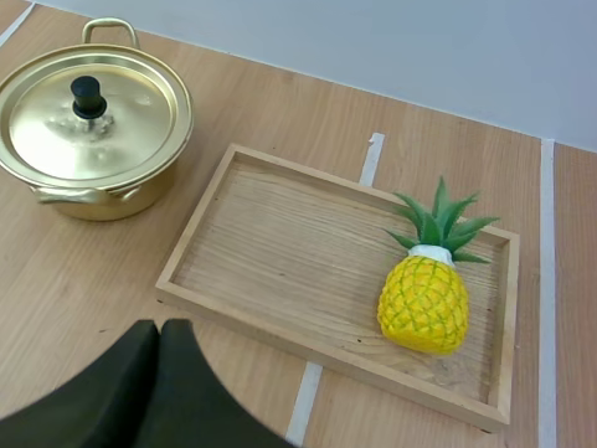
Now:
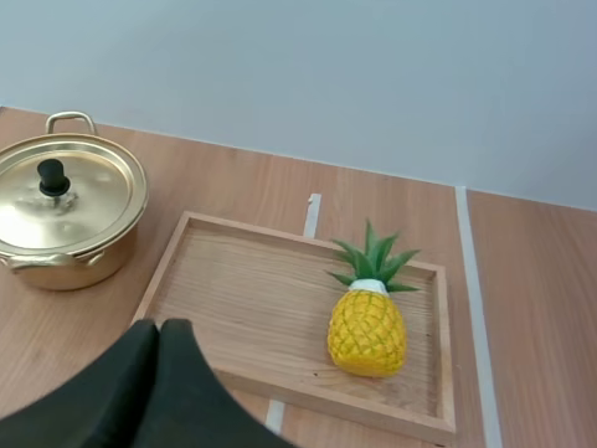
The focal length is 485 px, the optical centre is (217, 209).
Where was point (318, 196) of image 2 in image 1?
[381, 136]
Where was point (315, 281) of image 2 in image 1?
[369, 235]
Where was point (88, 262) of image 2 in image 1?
[123, 197]
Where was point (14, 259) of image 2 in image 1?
[42, 191]
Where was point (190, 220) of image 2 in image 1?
[236, 154]
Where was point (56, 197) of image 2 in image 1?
[90, 121]
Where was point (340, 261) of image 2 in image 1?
[400, 216]
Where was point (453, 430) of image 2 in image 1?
[506, 421]
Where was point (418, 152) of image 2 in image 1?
[507, 95]
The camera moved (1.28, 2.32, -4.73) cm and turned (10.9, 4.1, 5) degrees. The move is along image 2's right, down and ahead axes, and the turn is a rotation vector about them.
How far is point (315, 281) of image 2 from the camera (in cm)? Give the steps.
Same point in image 1: (369, 235)
Lens distortion: small
Without the rotation = (369, 235) rotated by (-10.9, -4.1, -5) degrees = (341, 316)
Disparity in y = 316 - 281 = 35 px
Pixels from centre = 316 - 209 = 107 px
Depth = (focal length · move down - pixels from centre · move ahead) / disparity = (485 · 2.32 - 107 · (-4.73)) / 35 = (1125.2 - (-506.11)) / 35 = 1631.31 / 35 = 46.6 cm
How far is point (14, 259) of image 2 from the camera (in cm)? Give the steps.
Same point in image 1: (42, 191)
Lens distortion: small
Without the rotation = (42, 191) rotated by (-10.9, -4.1, -5) degrees = (2, 302)
Disparity in y = 302 - 259 = 43 px
Pixels from centre = 302 - 209 = 93 px
Depth = (focal length · move down - pixels from centre · move ahead) / disparity = (485 · 2.32 - 93 · (-4.73)) / 43 = (1125.2 - (-439.89)) / 43 = 1565.09 / 43 = 36.4 cm
